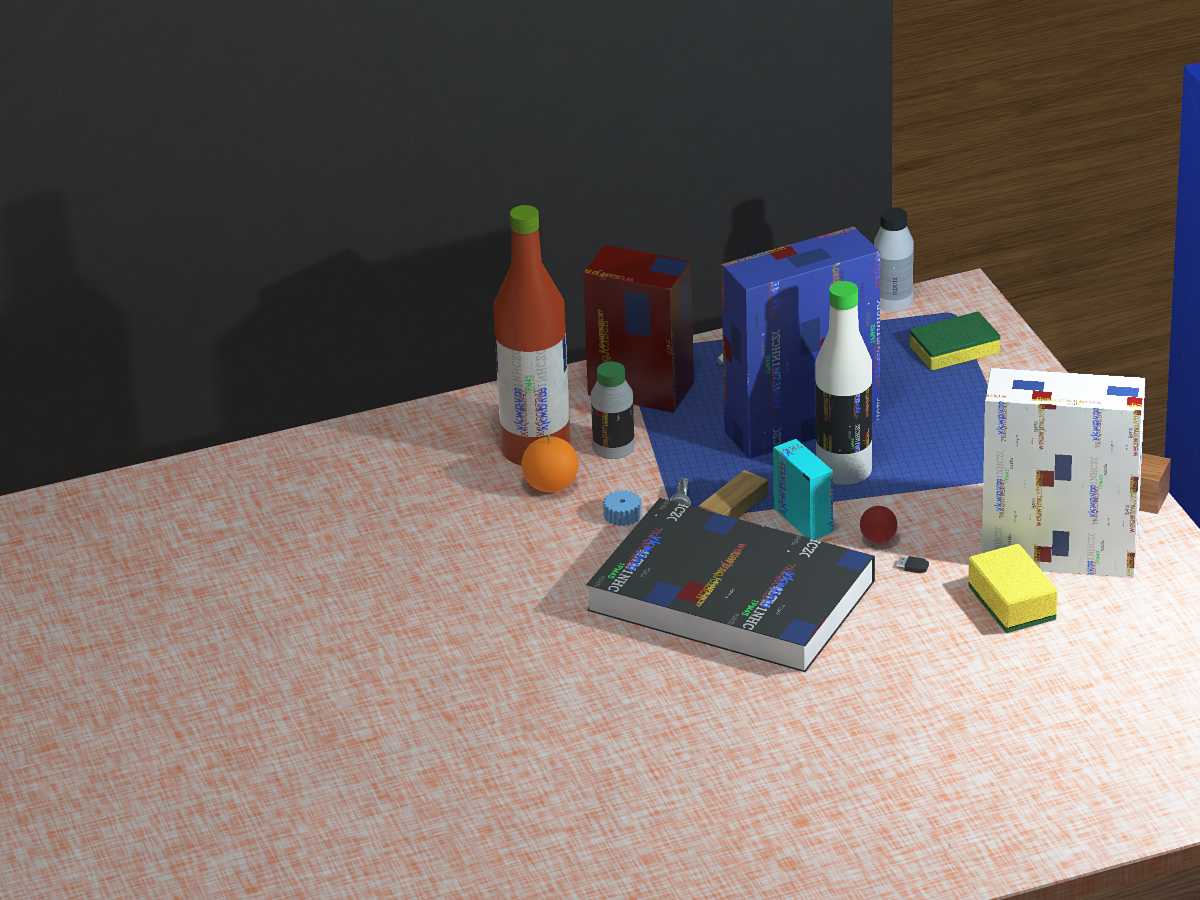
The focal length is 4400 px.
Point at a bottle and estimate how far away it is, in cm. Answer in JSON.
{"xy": [844, 391], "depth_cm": 466.2}
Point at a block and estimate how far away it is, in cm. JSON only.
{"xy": [737, 495], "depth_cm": 468.5}
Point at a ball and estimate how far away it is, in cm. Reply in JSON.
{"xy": [878, 524], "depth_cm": 461.5}
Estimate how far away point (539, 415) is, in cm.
474.0
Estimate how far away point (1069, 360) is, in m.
6.389
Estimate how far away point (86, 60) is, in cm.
484.3
